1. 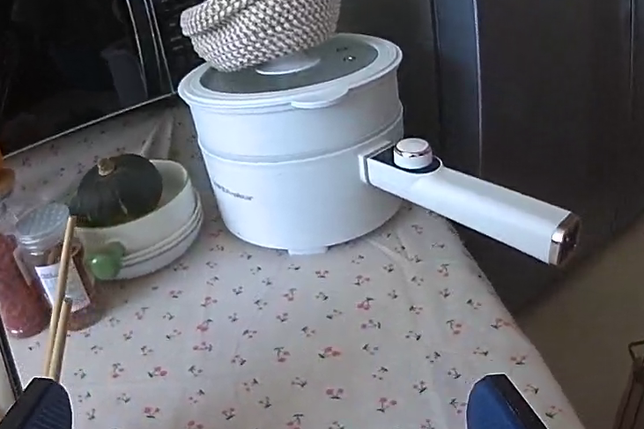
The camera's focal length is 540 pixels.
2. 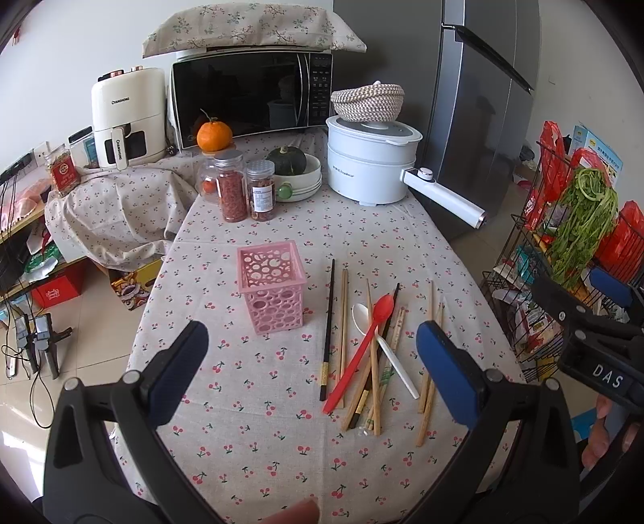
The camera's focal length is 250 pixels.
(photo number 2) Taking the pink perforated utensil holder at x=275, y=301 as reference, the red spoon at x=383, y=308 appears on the right side in the photo.
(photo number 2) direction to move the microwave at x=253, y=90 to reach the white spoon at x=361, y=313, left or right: right
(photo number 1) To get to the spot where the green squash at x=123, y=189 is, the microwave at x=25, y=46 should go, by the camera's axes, 15.3 cm to the right, 19.1 cm down and 4.3 cm back.
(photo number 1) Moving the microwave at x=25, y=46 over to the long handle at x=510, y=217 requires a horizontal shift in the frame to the right.
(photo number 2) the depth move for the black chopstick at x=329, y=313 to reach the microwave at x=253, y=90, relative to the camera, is farther
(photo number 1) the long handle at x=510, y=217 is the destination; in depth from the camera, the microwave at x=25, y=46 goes closer
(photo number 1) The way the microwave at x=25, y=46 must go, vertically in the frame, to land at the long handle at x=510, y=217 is down.
